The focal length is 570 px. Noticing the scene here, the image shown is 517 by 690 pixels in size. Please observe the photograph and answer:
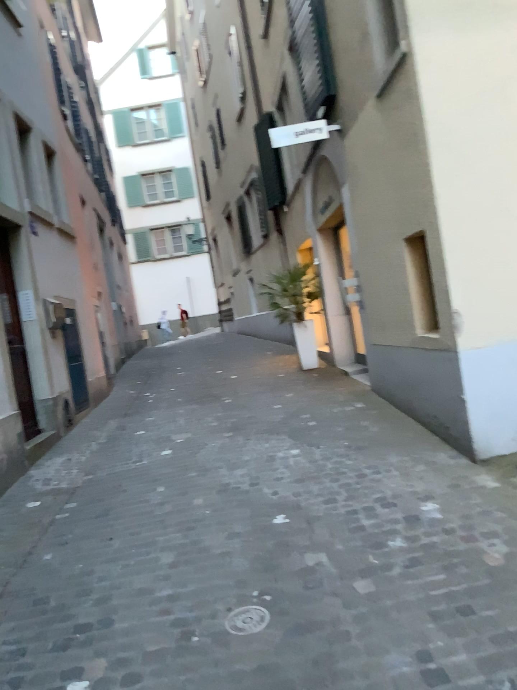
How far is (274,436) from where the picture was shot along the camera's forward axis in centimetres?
492

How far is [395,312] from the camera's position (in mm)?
4637

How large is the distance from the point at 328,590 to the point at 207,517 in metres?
1.14

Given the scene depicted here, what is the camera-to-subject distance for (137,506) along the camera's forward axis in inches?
149

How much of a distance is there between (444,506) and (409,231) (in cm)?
193

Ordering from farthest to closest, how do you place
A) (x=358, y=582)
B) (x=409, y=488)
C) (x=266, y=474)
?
(x=266, y=474) > (x=409, y=488) > (x=358, y=582)

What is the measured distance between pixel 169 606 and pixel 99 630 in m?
0.30

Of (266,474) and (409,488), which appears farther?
(266,474)

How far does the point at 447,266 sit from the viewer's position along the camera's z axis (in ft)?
11.9

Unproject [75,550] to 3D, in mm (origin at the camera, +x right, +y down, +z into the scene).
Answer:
(-1040, 1213, 3260)

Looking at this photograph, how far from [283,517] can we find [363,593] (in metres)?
0.91

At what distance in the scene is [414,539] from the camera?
2775mm

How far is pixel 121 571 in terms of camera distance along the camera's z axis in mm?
2914

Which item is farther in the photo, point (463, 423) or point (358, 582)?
point (463, 423)

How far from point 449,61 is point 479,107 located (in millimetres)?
345

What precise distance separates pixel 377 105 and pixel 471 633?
3.58 metres

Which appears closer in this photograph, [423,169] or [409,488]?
[409,488]

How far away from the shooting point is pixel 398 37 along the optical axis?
3795 millimetres

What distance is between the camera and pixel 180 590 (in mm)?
2639

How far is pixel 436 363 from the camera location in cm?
392

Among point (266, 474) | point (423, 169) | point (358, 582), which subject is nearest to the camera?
point (358, 582)

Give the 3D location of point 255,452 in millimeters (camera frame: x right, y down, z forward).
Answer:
(-12, 921, 4555)

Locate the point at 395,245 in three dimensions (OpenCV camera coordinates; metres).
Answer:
(1.05, -0.70, 4.34)
